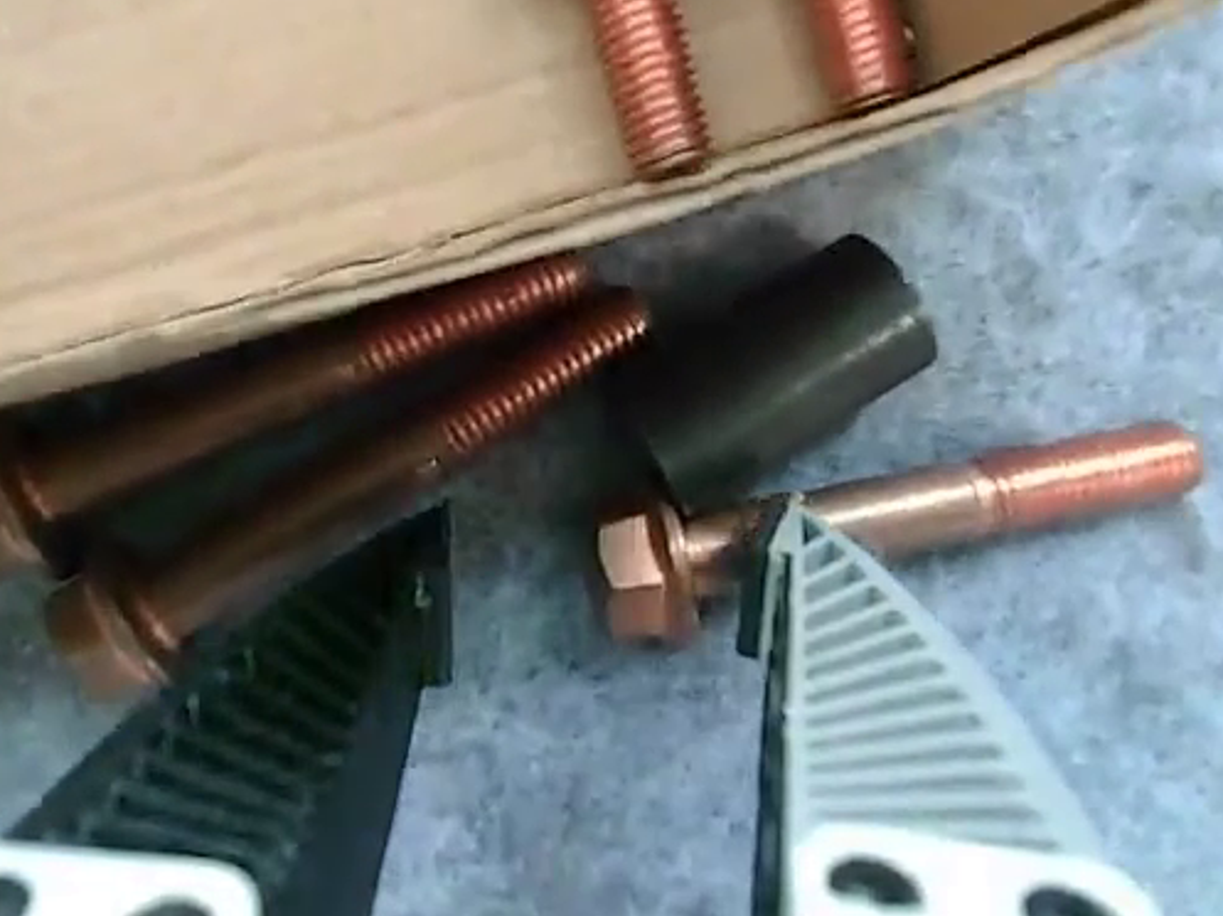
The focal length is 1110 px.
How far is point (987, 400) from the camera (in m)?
0.129
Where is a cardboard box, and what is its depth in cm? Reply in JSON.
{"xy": [124, 77], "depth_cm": 12.2}
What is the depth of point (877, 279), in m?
0.113
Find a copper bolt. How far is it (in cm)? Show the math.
Location: (124, 621)
Opposite edges: (66, 657), (559, 395)
Span in pixels = sqrt((559 - 66)^2 + (657 - 395)^2) = 558 px
Real span: about 5.8 cm
Depth = focal length * real span / span in pixels = 1110 * 5.8 / 558 = 11.5 cm
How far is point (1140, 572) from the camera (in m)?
0.131
